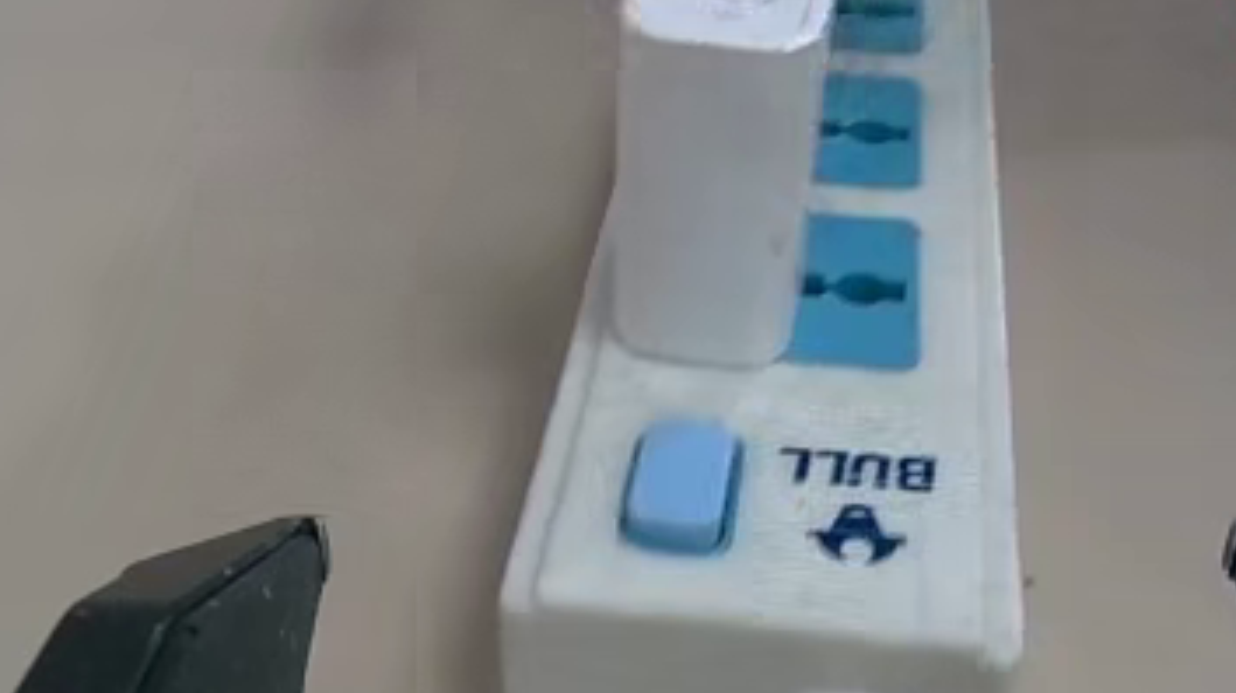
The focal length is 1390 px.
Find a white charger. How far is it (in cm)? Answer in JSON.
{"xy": [723, 131], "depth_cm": 15.4}
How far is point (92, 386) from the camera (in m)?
0.222
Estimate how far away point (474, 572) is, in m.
0.196
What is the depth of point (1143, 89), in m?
0.293
